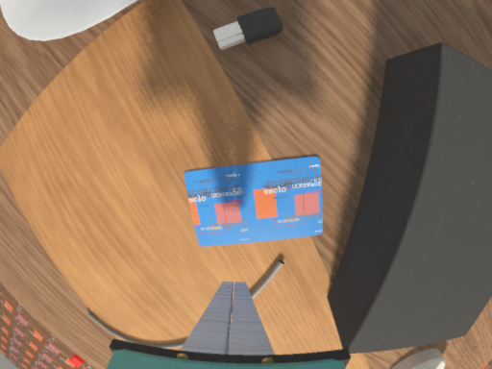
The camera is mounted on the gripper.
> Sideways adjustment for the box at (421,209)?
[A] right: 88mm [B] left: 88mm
[A]
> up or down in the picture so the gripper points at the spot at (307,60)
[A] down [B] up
[B]
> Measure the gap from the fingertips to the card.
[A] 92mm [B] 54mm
[B]
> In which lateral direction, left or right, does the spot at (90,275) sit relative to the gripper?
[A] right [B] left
[B]
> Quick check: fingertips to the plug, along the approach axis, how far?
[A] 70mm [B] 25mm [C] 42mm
[B]
